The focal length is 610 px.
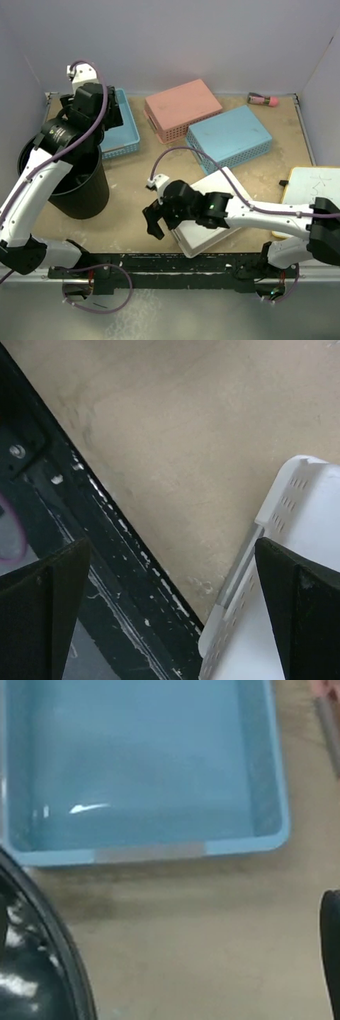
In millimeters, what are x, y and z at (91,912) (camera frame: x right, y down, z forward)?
(-64, 51, 514)

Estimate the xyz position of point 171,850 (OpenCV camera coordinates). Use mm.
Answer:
(1, -1, 443)

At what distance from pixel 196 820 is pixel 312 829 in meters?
0.104

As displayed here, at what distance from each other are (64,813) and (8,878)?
0.279 meters

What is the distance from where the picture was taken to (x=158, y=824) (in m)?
0.532

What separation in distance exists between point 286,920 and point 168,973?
0.108 metres

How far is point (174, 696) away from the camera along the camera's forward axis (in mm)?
558

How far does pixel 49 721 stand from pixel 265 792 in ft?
0.677

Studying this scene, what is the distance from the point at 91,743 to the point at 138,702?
58 mm

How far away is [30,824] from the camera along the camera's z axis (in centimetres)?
51.7

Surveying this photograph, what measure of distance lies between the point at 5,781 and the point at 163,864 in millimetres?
153

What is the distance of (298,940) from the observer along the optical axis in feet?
1.693

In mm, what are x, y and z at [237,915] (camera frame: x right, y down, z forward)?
(57, 55, 518)

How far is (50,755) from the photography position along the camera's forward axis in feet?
1.776

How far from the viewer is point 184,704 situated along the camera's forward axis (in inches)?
21.94

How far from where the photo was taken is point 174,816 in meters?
0.534

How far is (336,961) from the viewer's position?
0.132 m

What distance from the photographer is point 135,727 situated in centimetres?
55.0
